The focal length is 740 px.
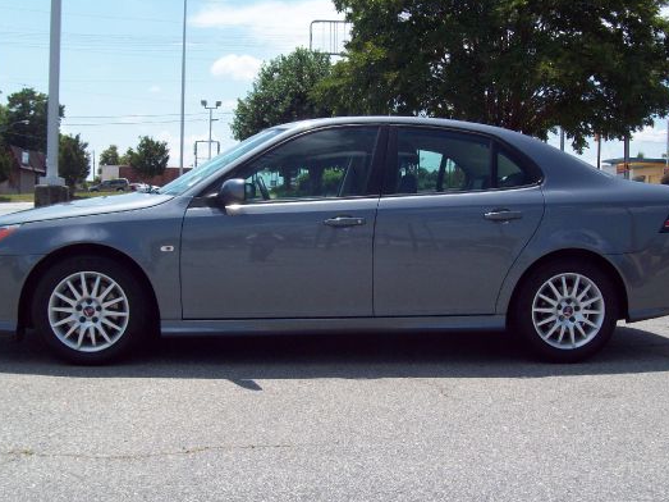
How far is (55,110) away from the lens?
1256 cm

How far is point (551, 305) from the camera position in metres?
5.15

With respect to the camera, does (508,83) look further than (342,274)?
Yes

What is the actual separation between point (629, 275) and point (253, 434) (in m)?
2.97

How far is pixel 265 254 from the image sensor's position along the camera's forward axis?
191 inches

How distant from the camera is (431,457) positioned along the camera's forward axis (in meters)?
3.46

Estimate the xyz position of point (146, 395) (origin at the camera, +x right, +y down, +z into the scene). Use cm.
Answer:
(-110, 84, 430)

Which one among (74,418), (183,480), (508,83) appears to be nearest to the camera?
(183,480)

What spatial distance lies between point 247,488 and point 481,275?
2.53m

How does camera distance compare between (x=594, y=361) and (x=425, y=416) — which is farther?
(x=594, y=361)

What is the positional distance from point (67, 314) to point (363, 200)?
6.93 ft

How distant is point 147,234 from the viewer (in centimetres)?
479

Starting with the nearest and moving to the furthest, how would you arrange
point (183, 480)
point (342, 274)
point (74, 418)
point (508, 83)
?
1. point (183, 480)
2. point (74, 418)
3. point (342, 274)
4. point (508, 83)

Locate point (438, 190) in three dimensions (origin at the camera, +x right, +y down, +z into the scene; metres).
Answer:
(0.72, -0.42, 5.17)

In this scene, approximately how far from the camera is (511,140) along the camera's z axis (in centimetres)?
536

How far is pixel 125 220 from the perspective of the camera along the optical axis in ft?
15.8

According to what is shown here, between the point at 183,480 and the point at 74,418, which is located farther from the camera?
the point at 74,418

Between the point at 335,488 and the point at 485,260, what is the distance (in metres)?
2.39

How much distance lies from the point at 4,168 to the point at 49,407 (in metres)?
48.5

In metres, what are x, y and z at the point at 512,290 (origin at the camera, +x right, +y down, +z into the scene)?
(1.22, 0.27, 5.12)

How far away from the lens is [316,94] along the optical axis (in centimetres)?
1900

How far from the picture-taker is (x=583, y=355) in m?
5.21

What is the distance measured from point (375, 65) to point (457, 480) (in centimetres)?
1404
